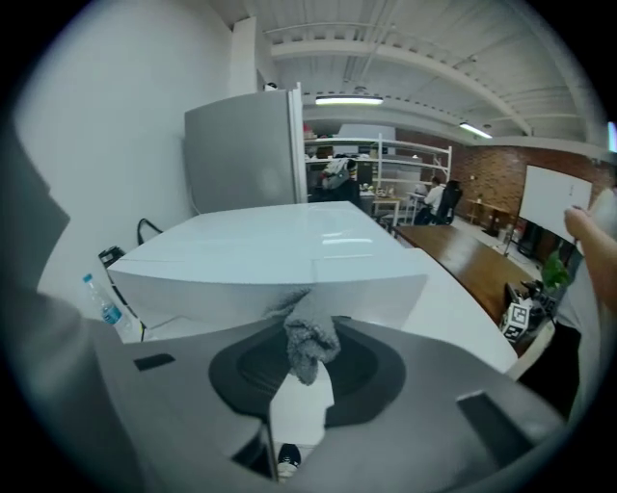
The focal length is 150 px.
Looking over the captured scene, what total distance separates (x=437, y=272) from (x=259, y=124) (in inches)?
38.11

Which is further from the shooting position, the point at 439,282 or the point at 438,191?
the point at 438,191

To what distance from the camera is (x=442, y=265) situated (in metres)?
0.509

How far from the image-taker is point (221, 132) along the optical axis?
20.14 inches

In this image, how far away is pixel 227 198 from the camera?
65.9cm

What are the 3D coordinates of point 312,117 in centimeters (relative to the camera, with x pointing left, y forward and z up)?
(-5.3, 263.3, 285.4)

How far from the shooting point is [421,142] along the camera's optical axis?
8.417 feet

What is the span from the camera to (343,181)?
1.500 metres

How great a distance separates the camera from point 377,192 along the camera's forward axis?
257.0 cm

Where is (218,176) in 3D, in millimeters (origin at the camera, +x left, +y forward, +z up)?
(453, 605, 337)

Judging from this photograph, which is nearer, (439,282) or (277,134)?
(439,282)

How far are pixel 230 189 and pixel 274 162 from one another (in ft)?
0.829

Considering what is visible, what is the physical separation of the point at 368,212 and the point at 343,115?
8.848 feet

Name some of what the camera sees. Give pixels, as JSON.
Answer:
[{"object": "bunched grey cloth", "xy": [310, 332]}]

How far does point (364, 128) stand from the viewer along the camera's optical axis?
3.001 metres

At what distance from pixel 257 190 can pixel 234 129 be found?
0.314 m

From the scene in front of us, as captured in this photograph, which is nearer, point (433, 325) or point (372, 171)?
point (433, 325)

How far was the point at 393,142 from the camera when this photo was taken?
2476mm
